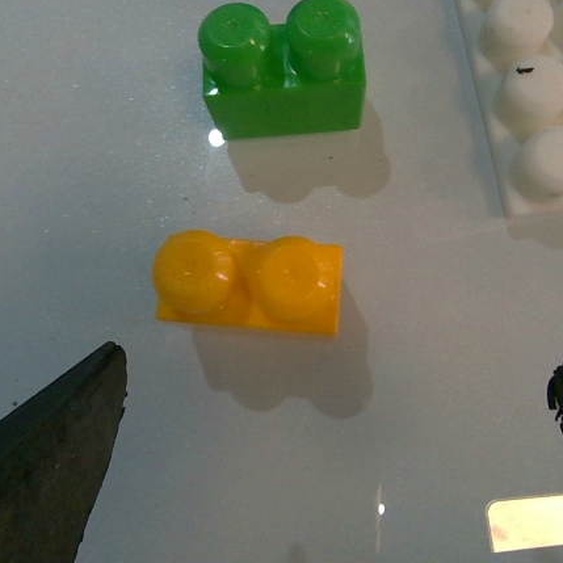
Prompt: from the fingertips, is the yellow block at column 250, row 282 under 140mm away
Response: Yes

